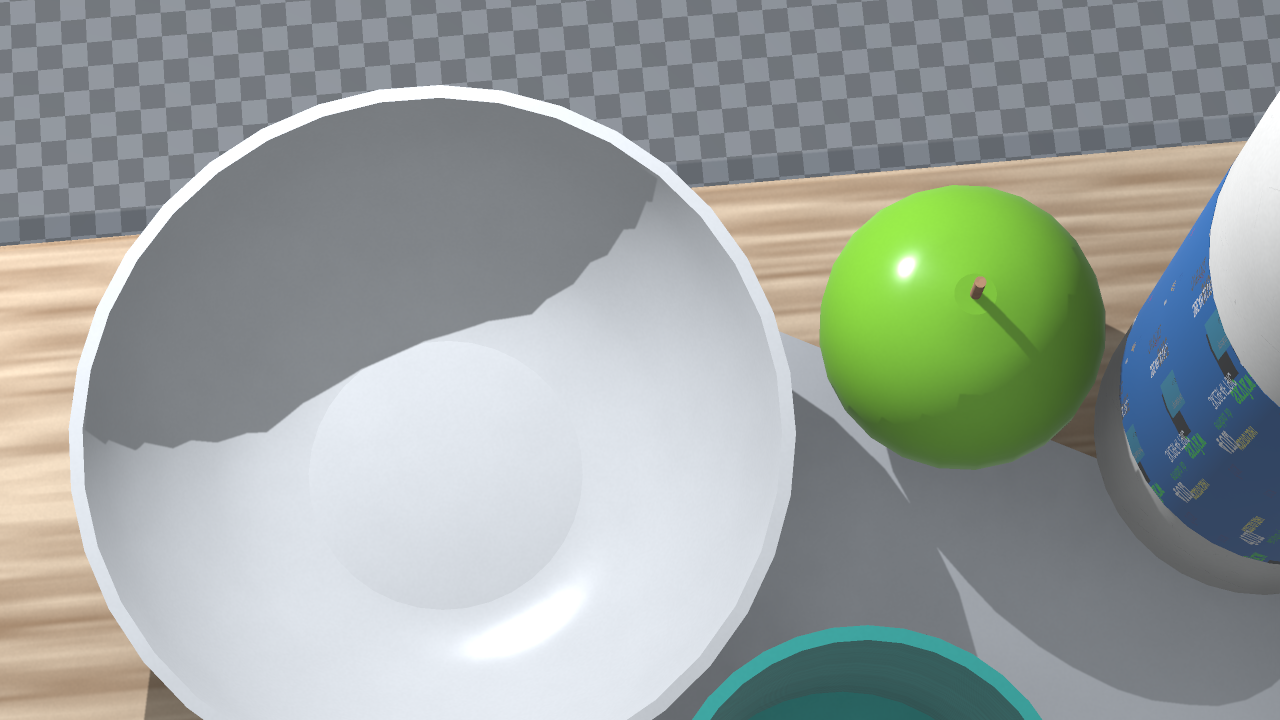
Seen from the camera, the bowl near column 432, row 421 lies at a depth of 71.4 centimeters.
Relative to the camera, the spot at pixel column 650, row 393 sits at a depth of 70.9 centimeters.
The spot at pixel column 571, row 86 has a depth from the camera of 169.3 centimeters.
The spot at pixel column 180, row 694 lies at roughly 65.2 centimeters from the camera.
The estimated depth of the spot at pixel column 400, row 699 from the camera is 68.9 centimeters.
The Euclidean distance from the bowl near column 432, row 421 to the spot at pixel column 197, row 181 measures 8.1 centimeters.
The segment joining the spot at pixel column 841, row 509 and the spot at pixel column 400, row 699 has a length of 11.1 centimeters.
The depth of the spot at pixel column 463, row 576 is 70.6 centimeters.
